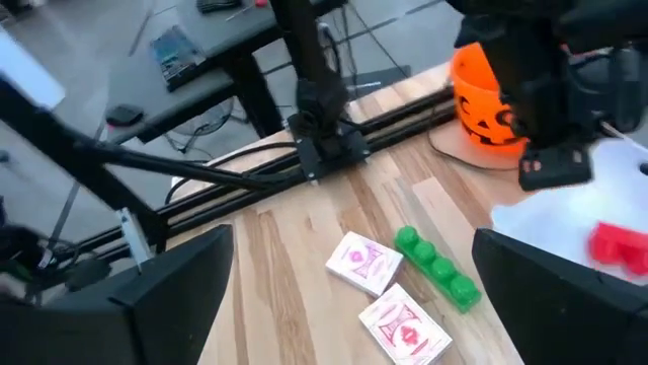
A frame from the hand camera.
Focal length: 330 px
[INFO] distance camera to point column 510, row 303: 8.8 centimeters
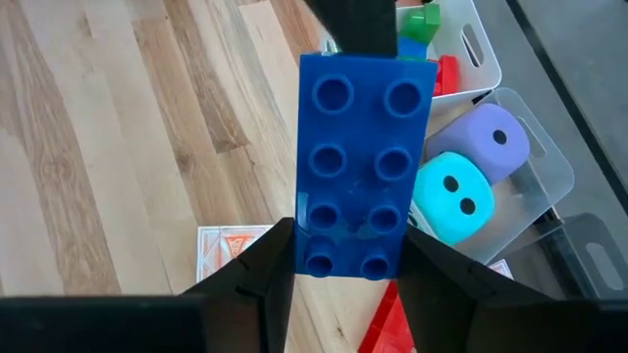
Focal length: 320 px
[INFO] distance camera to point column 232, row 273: 6.7 centimeters
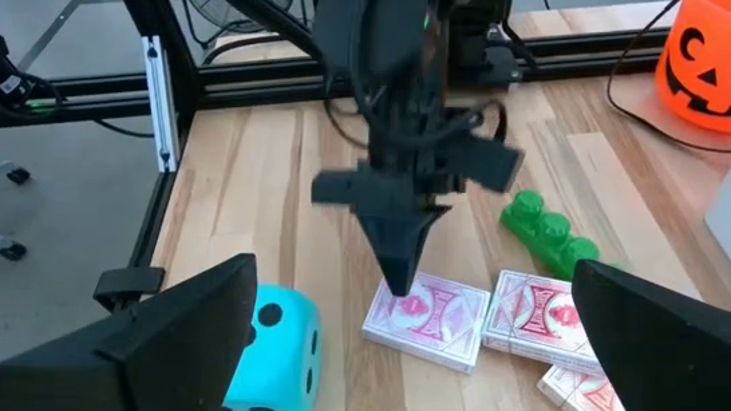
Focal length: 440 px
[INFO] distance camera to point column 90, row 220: 151.7 centimeters
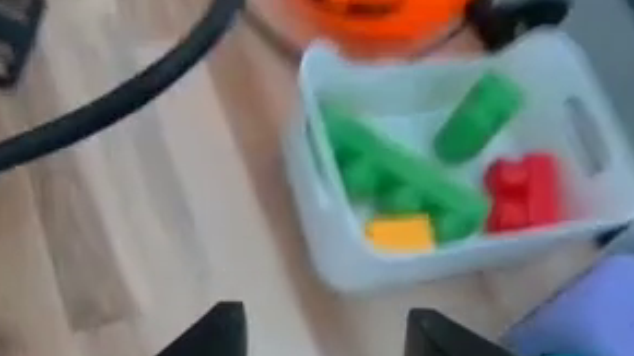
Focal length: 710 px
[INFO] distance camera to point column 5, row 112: 42.8 centimeters
